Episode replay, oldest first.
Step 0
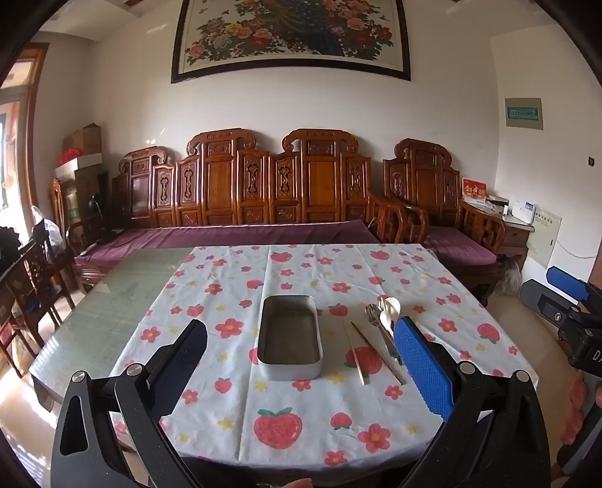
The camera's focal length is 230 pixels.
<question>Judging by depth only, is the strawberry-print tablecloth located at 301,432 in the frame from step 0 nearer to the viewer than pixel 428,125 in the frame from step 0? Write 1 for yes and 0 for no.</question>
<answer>1</answer>
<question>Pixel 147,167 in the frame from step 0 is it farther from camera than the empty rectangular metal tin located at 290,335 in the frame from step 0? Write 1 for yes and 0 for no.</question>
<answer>1</answer>
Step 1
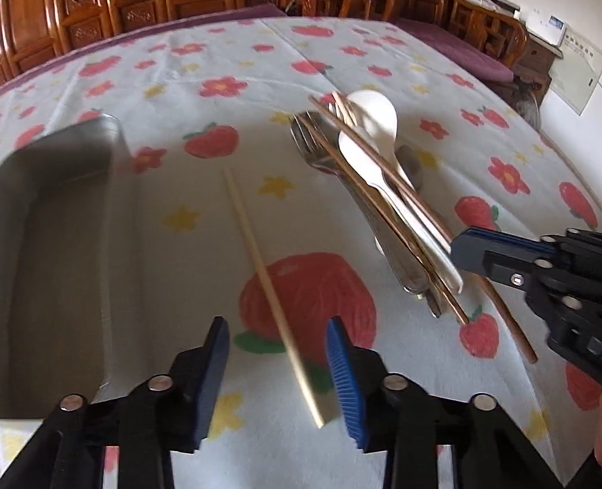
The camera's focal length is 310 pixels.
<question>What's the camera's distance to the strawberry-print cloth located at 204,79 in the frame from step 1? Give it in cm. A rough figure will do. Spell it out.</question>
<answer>Thirty-two centimetres.</answer>
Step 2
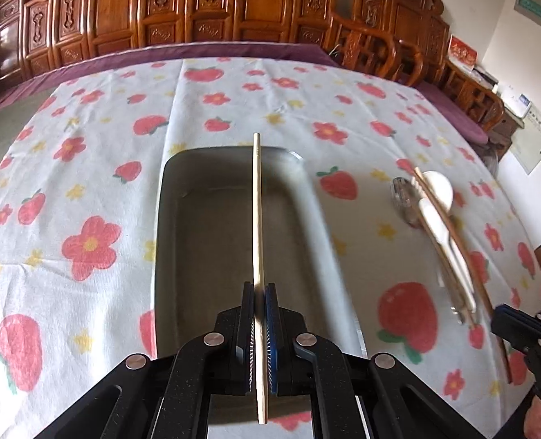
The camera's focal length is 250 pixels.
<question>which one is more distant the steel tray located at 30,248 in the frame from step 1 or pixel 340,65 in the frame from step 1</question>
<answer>Pixel 340,65 in the frame from step 1.</answer>
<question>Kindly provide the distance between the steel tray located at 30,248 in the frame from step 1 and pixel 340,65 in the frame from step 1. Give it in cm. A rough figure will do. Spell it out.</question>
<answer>Forty-two centimetres.</answer>
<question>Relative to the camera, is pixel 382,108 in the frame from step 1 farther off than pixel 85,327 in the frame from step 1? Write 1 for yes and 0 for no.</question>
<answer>1</answer>
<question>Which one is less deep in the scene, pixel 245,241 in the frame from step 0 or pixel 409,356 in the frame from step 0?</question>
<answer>Pixel 409,356 in the frame from step 0.</answer>
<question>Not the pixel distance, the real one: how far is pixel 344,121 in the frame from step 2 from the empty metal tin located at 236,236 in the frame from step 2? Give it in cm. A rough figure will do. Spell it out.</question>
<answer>Twenty-nine centimetres.</answer>
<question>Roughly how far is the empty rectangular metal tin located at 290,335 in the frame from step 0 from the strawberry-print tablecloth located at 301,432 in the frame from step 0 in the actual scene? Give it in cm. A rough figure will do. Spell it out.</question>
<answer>Twenty-four centimetres.</answer>
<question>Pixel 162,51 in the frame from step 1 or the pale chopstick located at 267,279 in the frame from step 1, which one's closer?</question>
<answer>The pale chopstick located at 267,279 in the frame from step 1.</answer>
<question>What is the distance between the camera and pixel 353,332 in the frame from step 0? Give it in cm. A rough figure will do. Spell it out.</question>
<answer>Fifty-one centimetres.</answer>
